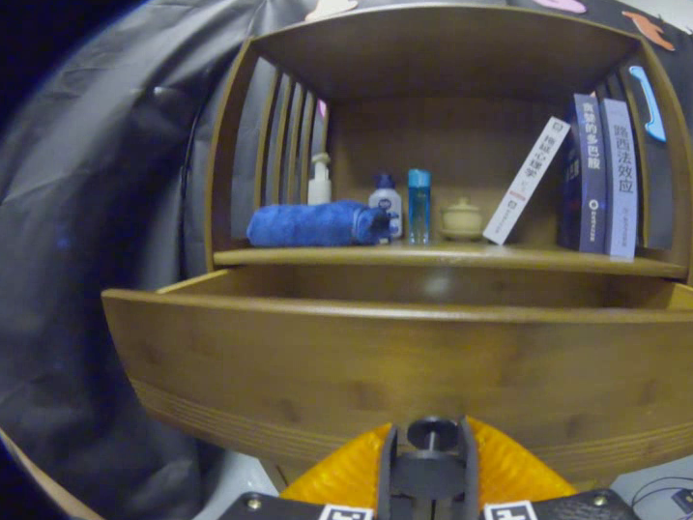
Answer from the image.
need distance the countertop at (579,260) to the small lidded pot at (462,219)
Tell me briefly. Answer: Looks like 27.0 cm.
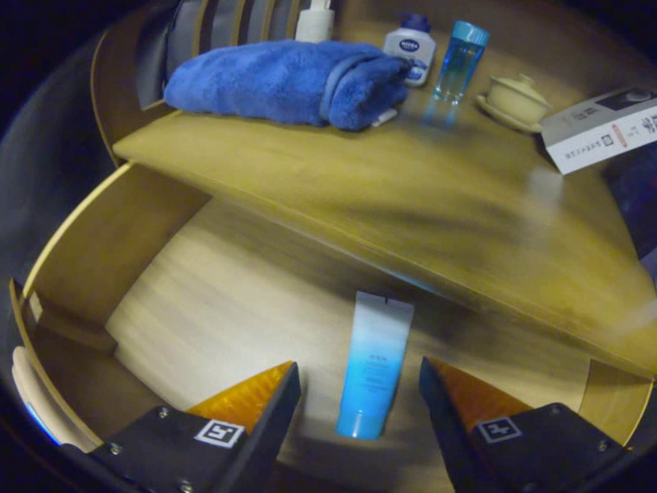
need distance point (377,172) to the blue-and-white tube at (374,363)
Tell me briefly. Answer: Looks like 13.3 cm.
